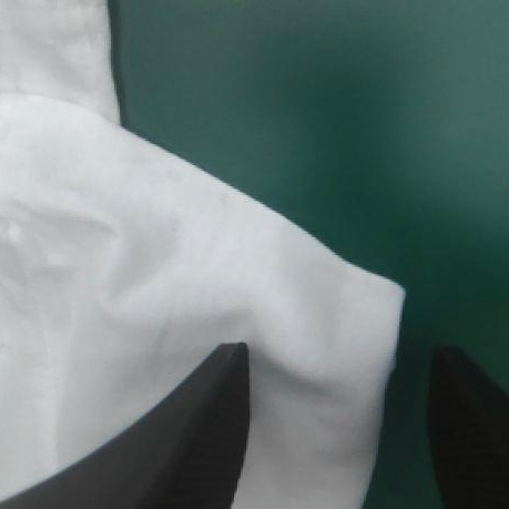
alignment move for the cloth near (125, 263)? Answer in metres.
Left: 0.049 m and up: 0.023 m
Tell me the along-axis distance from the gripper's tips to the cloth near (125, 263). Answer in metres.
0.014 m
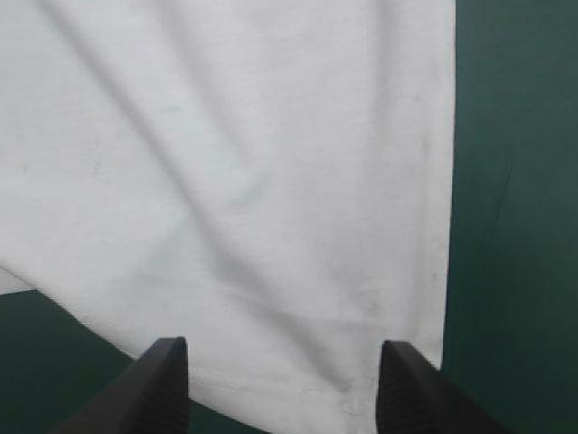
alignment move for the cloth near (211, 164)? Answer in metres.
Left: 0.028 m and up: 0.020 m
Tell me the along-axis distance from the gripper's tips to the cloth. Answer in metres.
0.114 m
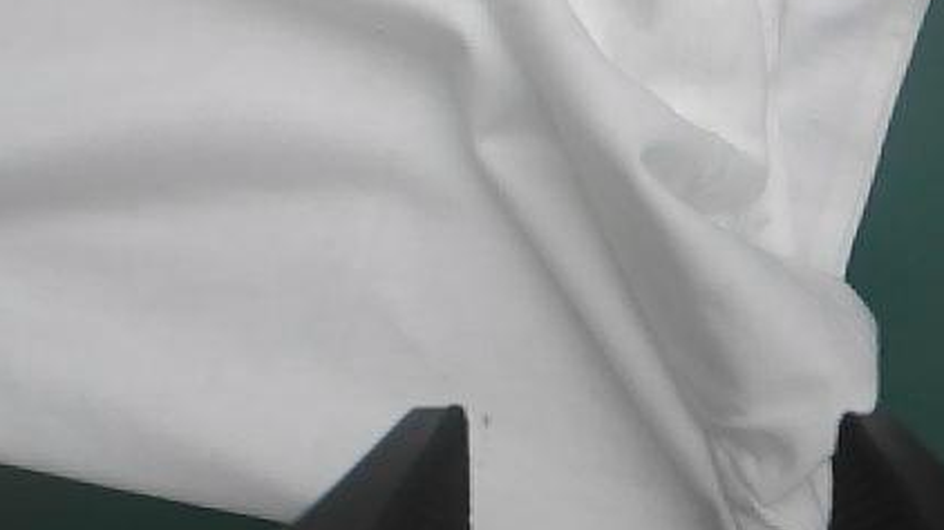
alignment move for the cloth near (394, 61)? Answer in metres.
Left: 0.065 m and up: 0.005 m
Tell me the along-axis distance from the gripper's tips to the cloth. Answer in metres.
0.177 m
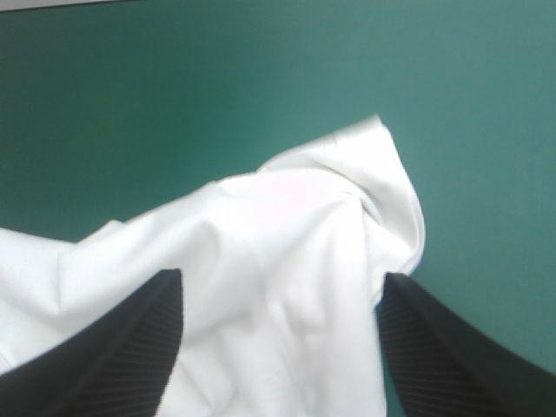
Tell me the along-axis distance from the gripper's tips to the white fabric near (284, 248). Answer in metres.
0.088 m
